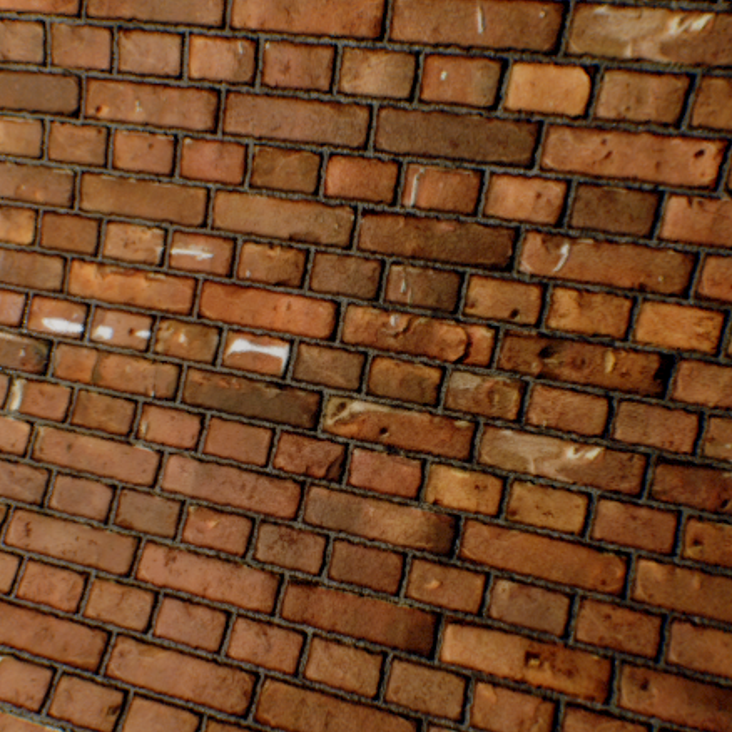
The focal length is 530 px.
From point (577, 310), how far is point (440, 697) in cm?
76

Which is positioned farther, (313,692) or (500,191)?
(500,191)

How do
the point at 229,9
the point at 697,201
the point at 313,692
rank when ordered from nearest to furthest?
1. the point at 313,692
2. the point at 697,201
3. the point at 229,9

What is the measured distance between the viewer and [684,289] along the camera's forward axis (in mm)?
1002

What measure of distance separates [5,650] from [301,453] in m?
0.72

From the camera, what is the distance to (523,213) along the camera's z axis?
104cm

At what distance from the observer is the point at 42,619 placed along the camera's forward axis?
102 cm

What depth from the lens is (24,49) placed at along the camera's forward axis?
3.92ft

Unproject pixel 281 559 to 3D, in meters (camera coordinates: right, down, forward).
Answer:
(-0.17, 0.39, 1.02)

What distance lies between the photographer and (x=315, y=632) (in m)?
0.97

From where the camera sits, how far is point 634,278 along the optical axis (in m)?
1.02

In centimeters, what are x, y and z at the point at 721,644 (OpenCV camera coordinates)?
(62, 49, 90)

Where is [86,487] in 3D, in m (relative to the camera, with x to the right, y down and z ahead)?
(-0.60, 0.26, 1.11)

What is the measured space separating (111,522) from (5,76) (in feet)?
3.24

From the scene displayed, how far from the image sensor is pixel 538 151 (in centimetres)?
104

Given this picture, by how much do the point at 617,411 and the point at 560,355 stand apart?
0.48 ft

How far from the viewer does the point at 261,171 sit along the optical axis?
44.3 inches

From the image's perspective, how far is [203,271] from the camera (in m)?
1.15

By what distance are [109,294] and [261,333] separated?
36 centimetres

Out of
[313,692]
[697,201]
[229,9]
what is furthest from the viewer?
[229,9]

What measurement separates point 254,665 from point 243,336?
0.65 m

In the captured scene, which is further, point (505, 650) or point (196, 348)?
point (196, 348)
